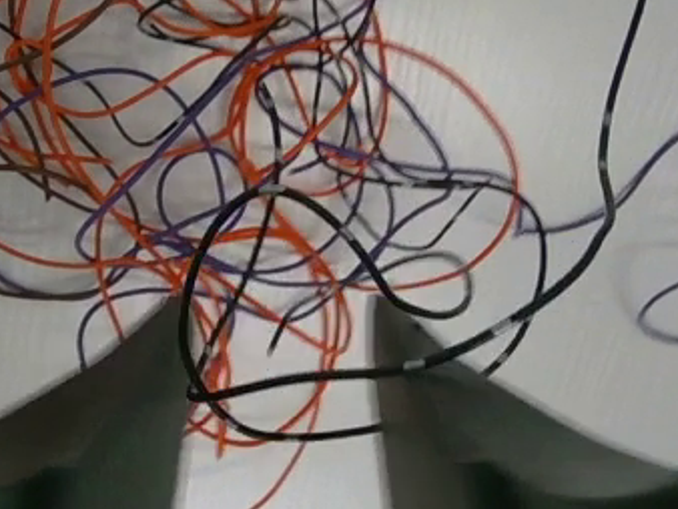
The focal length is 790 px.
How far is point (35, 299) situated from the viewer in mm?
259

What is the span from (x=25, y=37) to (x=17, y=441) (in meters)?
0.18

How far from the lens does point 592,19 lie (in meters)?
0.28

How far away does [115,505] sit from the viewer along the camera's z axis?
0.08m

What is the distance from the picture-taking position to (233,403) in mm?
298

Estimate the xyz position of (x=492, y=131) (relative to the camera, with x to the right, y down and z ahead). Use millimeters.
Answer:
(54, -44, 282)

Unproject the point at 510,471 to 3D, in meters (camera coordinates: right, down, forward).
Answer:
(0.014, 0.018, 0.069)

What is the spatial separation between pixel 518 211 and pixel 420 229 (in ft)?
0.13

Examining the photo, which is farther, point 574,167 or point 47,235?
point 574,167

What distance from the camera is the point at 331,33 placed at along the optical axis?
0.25 m

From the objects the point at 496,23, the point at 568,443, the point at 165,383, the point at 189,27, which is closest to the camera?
the point at 568,443

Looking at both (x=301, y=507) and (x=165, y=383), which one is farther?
(x=301, y=507)

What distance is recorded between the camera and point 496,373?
0.32 m

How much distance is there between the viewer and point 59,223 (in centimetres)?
25.2

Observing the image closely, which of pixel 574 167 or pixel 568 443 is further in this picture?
pixel 574 167

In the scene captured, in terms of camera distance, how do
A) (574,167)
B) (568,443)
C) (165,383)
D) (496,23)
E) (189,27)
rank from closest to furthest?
(568,443), (165,383), (189,27), (496,23), (574,167)

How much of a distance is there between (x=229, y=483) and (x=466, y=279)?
119 millimetres

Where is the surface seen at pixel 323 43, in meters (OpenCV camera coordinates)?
(-0.005, -0.069, 0.253)

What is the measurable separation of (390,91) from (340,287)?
0.07 metres

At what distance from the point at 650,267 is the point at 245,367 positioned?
165 millimetres

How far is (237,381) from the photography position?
29.0 cm

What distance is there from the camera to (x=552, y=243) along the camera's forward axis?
0.30 metres

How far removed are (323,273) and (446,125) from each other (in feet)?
0.22
